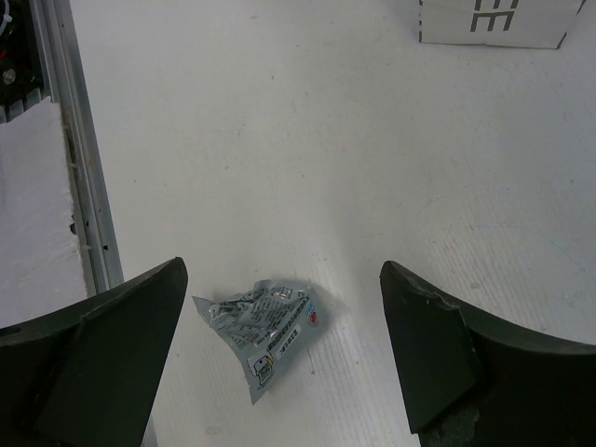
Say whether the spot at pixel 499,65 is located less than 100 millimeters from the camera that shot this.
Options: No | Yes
No
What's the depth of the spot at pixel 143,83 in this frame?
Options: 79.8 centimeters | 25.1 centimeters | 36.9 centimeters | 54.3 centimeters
36.9 centimeters
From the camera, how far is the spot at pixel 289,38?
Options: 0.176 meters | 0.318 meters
0.318 meters
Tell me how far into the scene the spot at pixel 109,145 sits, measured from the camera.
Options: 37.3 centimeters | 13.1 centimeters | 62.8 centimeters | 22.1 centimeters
37.3 centimeters
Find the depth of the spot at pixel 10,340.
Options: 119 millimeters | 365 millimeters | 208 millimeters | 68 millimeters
68 millimeters
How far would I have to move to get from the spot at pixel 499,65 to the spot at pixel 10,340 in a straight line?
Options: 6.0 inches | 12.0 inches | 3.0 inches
12.0 inches
